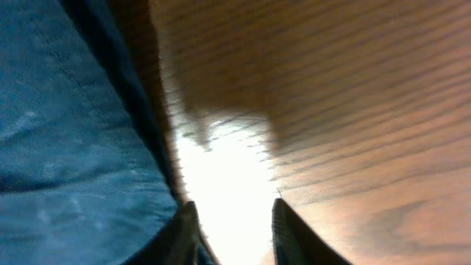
<question>Which way should I jog the tool to line it up with the garment at <89, 205>, left or right?</question>
<answer>left</answer>
<question>How far should the end effector advance along its axis to be level with the garment at <89, 205>? No need to be exact.</question>
<answer>3 cm</answer>
